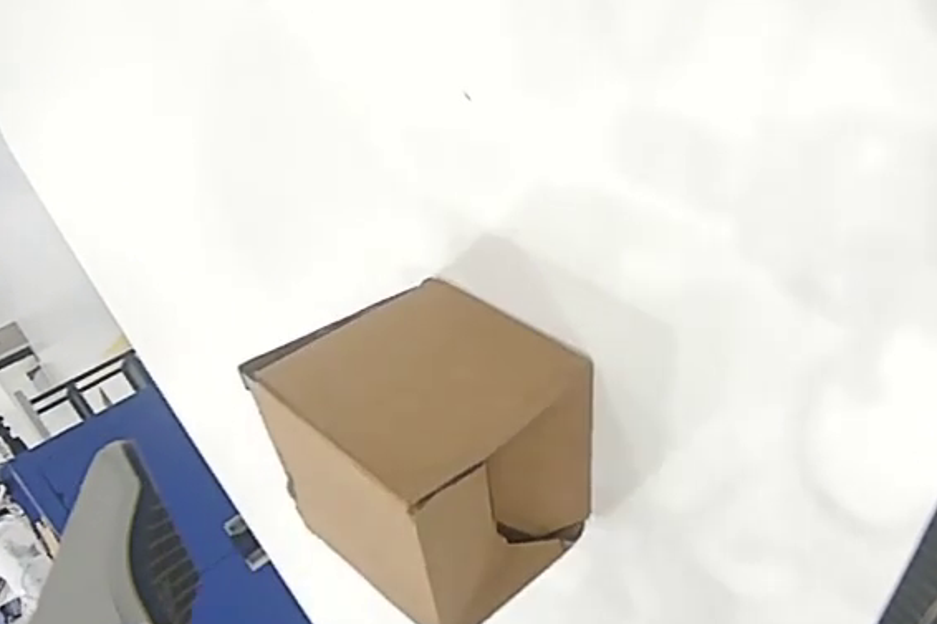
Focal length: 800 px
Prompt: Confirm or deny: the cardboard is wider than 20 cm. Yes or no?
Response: No.

